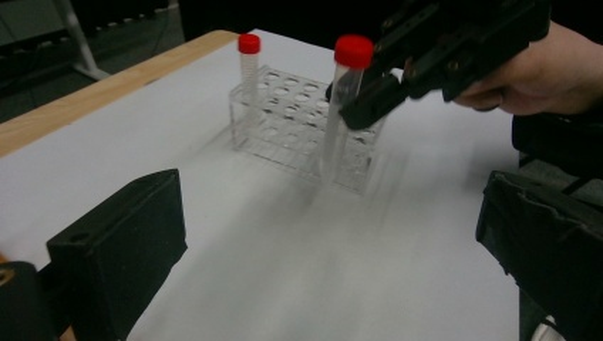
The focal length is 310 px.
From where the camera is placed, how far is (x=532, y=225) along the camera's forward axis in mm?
70

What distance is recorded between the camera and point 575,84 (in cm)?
21.5

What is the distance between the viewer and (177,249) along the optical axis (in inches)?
3.28

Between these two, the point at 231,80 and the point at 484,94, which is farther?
the point at 231,80

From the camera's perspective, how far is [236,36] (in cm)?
64.6

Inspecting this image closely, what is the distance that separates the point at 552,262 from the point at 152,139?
374 mm

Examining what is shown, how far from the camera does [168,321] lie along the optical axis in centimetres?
21.6

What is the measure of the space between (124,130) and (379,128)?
295mm

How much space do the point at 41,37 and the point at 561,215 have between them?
7.804ft

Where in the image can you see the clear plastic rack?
(302, 131)

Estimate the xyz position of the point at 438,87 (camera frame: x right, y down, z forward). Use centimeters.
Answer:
(8.0, -4.8, 17.9)

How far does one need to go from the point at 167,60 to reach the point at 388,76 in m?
0.48

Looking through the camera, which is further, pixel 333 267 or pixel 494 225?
pixel 333 267

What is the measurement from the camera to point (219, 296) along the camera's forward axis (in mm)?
233

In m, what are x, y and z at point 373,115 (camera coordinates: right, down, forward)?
(0.045, -0.034, 0.190)

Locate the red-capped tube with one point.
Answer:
(344,100)

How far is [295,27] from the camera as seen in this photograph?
3.894 feet

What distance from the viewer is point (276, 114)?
0.988 feet

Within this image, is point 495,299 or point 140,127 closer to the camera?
point 495,299
